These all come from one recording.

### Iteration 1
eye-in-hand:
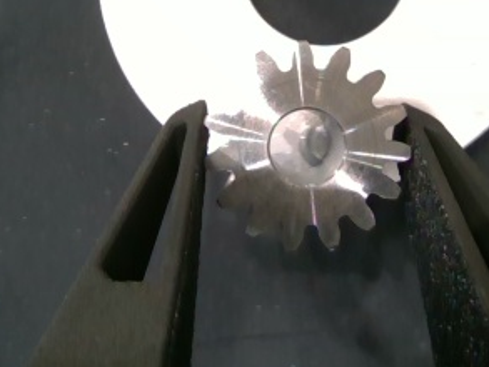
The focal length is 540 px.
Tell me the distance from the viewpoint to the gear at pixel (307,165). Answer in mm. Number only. 108

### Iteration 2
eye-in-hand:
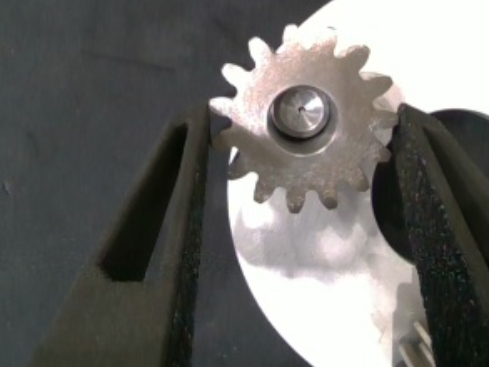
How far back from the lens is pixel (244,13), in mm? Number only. 168
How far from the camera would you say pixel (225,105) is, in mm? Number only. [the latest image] 113
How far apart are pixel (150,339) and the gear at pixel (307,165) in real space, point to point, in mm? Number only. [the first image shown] 50
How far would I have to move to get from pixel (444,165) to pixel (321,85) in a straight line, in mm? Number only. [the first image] 28
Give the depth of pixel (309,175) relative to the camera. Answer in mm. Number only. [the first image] 108
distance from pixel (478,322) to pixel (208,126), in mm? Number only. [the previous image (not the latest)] 60
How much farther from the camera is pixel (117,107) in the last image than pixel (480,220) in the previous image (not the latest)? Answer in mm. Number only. 80
